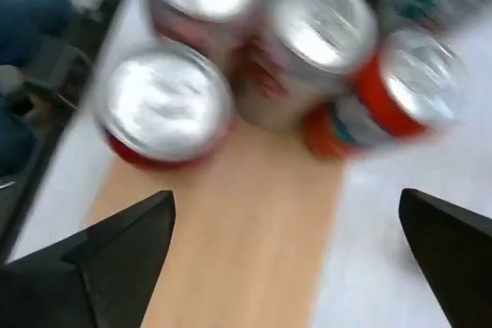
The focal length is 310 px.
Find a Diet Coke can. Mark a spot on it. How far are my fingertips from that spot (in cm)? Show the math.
Where the fingertips would meet: at (288, 211), depth ≈ 10.9 cm
Diet Coke can: at (204, 18), depth ≈ 15.1 cm
Forward = object depth − fingertip depth = 15.1 − 10.9 = 4.2 cm
Right of the fingertips ≈ -3.7 cm
Down from the fingertips ≈ -8.8 cm
Distance = √(forward² + right² + down²) = √(4.2² + (-3.7)² + (-8.8)²) = 10.4 cm
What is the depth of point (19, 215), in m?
0.261
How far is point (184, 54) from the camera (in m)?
0.140
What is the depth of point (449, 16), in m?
0.166
